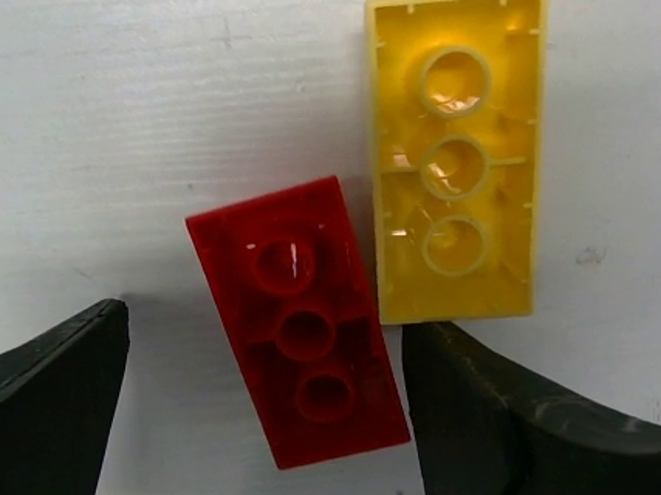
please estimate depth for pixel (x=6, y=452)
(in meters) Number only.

0.084

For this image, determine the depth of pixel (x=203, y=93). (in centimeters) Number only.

13.5

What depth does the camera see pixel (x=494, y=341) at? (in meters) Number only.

0.157

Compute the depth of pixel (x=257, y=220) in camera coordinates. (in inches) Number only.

4.8

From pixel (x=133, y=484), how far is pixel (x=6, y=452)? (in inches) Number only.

3.8

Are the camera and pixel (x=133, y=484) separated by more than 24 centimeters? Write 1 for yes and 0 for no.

0

